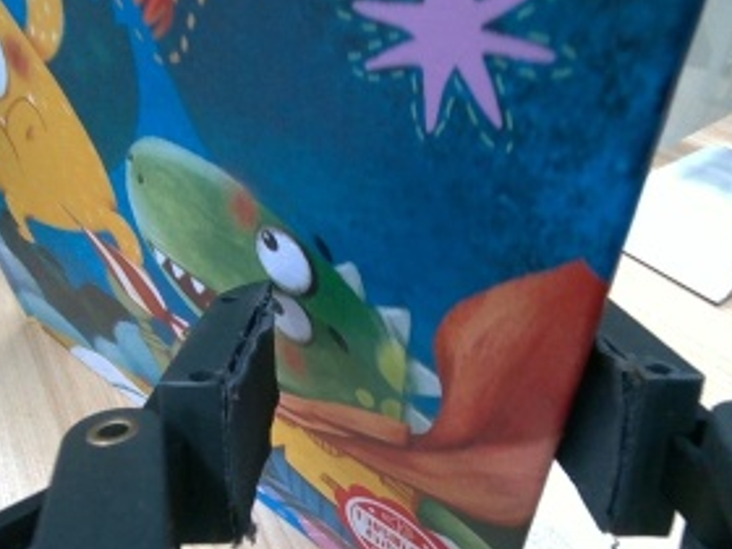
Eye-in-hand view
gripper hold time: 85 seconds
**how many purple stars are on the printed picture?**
just one

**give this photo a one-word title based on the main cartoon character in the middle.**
dinosaur

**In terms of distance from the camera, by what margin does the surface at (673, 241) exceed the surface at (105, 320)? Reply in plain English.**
That's about 0.089 m.

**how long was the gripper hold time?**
85 seconds

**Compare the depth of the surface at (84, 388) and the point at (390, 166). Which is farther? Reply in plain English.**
I think the surface at (84, 388).

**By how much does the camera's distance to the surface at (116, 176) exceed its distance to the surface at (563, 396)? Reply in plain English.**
Approximately 0.047 m.

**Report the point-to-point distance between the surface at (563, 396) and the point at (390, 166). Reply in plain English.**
Around 0.036 m, point to point.

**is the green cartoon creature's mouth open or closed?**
open

